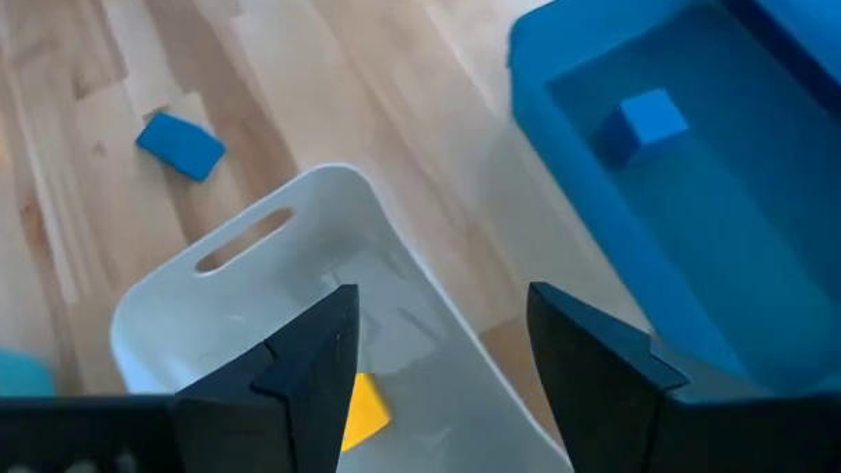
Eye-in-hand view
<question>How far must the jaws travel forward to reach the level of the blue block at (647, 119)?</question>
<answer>172 millimetres</answer>
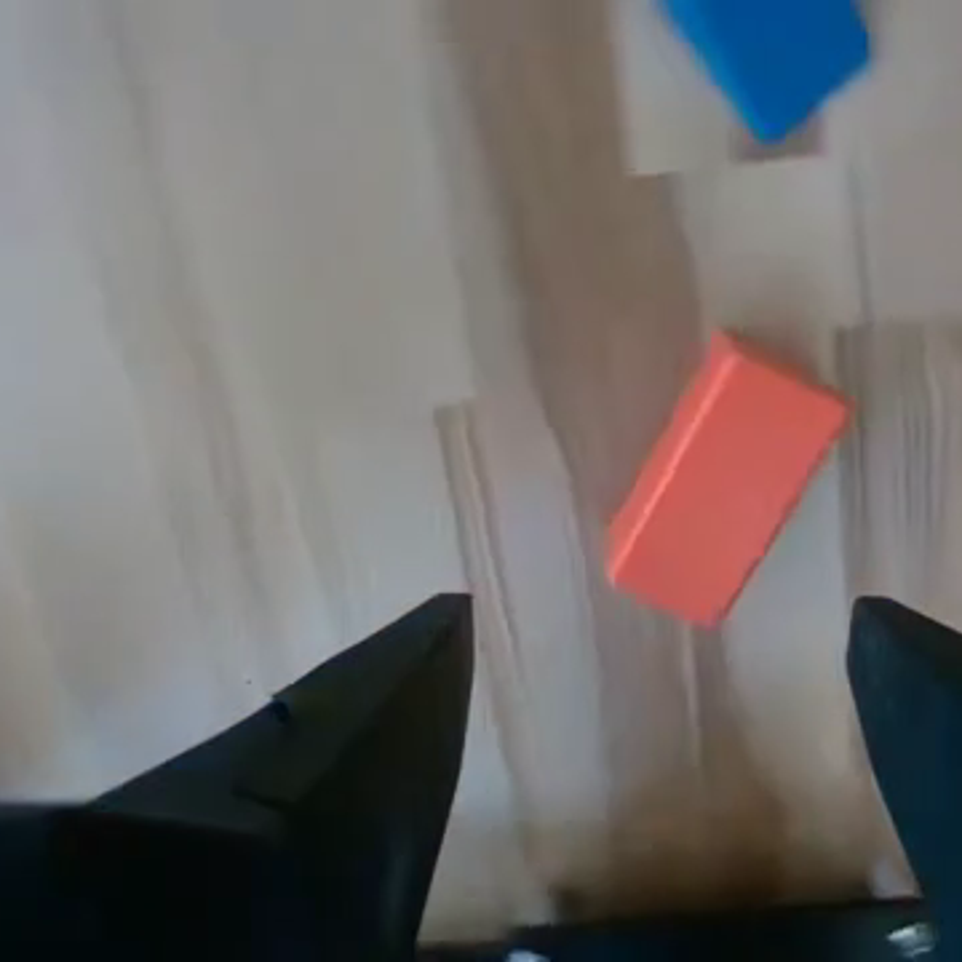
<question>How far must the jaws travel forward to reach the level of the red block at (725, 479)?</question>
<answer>87 millimetres</answer>
